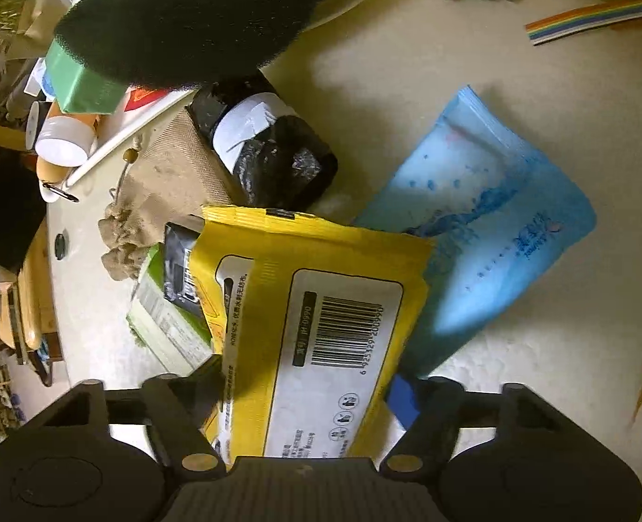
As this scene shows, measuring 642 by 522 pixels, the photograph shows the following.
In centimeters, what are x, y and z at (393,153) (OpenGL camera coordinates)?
(3.5, 5.2, -16.3)

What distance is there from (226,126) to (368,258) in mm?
105

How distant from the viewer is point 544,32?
12.0cm

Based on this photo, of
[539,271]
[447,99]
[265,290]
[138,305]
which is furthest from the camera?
[138,305]

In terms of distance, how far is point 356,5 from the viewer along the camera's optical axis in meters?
0.164

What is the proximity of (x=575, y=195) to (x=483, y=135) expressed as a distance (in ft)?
0.154

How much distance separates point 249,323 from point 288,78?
151 millimetres

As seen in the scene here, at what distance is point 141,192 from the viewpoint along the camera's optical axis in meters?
0.227

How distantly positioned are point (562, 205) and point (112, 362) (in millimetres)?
359

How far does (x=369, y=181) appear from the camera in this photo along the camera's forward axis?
0.168 meters

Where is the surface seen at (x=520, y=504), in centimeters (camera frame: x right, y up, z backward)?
(3.3, -3.9, -4.0)

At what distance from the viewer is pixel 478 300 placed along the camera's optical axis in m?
0.133

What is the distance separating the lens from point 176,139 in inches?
7.17

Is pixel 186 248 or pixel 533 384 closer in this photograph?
pixel 533 384

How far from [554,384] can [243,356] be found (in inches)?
5.47

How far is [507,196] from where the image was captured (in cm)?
12.5

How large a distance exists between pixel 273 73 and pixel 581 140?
172 mm

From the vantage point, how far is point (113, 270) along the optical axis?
23.3 cm

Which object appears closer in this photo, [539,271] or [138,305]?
[539,271]

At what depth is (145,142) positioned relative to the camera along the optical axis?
236 mm

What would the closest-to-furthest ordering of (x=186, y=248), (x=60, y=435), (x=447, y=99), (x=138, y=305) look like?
(x=60, y=435), (x=447, y=99), (x=186, y=248), (x=138, y=305)

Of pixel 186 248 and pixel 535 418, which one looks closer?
pixel 535 418

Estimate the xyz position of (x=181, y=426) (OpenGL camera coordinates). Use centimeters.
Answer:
(-3.0, -3.6, -6.6)
